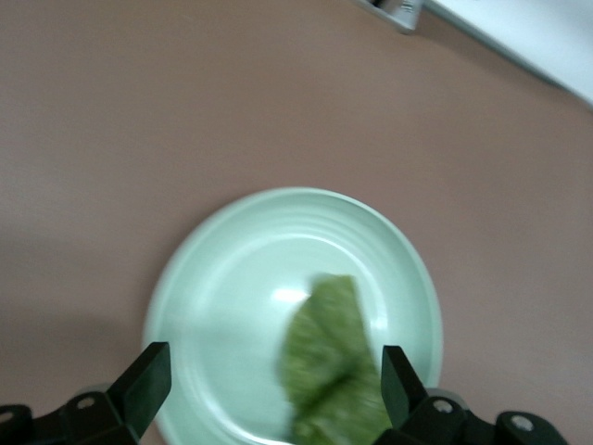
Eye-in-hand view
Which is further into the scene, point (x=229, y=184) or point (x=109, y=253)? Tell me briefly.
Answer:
Comparing point (x=109, y=253) and point (x=229, y=184), the more distant object is point (x=229, y=184).
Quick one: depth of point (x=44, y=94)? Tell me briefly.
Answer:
The camera is separated from point (x=44, y=94) by 0.217 m.
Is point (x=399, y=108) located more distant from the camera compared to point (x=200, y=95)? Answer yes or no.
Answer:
yes
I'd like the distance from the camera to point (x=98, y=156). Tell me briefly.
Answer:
From where the picture was taken, point (x=98, y=156) is about 0.223 m away.
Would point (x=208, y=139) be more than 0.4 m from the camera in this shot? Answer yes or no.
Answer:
no
